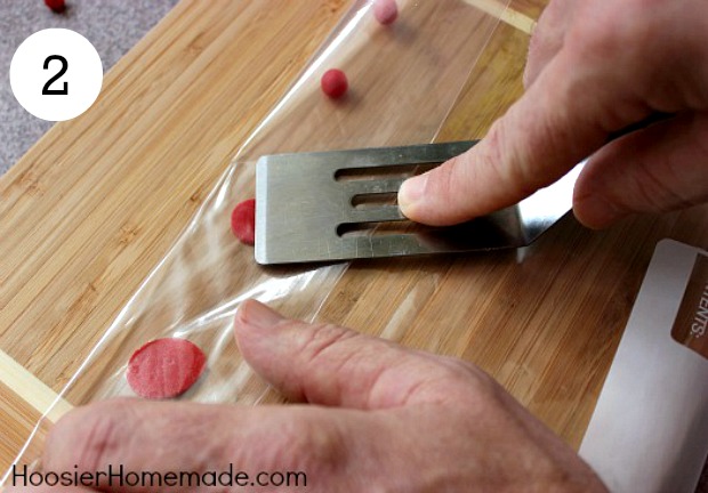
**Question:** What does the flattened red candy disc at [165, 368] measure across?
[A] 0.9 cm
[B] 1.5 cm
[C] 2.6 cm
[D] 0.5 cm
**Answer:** C

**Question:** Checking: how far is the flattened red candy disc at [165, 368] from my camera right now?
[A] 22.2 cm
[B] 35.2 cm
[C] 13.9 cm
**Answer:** B

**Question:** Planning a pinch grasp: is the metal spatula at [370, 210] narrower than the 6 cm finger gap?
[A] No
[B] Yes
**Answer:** B

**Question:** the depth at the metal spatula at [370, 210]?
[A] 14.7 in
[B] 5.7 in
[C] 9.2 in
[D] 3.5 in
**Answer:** A

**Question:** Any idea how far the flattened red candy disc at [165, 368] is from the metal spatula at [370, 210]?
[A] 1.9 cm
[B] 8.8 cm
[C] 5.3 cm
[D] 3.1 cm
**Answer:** B

